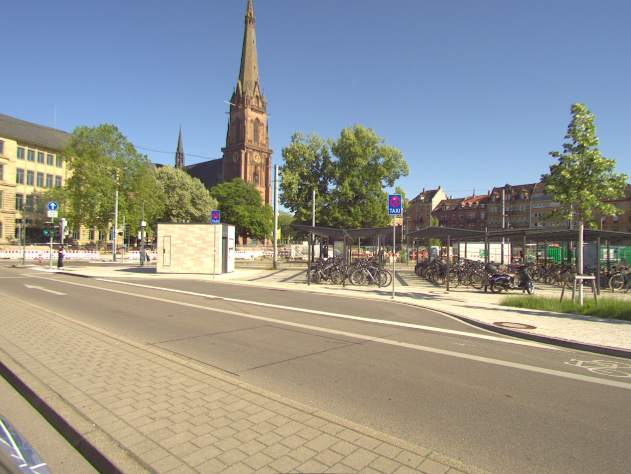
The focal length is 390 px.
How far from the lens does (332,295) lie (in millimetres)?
13179

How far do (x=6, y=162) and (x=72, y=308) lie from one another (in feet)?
245

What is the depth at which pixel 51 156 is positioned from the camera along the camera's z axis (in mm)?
74752

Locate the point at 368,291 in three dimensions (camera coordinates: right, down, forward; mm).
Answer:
(2056, 2053, 15260)

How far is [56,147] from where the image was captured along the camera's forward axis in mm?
76601

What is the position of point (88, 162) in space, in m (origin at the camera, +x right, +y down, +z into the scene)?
(-39.99, -12.71, 69.36)

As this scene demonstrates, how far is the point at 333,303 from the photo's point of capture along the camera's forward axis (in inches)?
444

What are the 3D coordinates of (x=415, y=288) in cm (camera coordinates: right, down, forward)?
(428, 216, 1686)

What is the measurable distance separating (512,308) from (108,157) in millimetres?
69285

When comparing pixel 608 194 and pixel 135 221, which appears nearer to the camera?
pixel 608 194

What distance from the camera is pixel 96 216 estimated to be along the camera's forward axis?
2470 inches

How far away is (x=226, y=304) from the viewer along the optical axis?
36.7 ft

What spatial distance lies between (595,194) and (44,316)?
1335 centimetres

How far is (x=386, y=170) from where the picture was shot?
59.7 meters

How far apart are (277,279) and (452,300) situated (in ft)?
33.4

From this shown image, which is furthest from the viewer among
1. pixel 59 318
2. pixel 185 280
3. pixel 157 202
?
pixel 157 202

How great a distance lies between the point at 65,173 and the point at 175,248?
228 ft

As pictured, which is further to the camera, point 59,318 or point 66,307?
point 66,307

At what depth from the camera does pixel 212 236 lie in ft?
72.7

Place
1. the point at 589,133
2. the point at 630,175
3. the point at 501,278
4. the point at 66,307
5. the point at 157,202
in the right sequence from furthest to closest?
the point at 157,202, the point at 501,278, the point at 589,133, the point at 630,175, the point at 66,307

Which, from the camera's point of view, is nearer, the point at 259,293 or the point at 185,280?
the point at 259,293

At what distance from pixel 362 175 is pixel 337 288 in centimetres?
4863

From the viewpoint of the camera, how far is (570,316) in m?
9.55
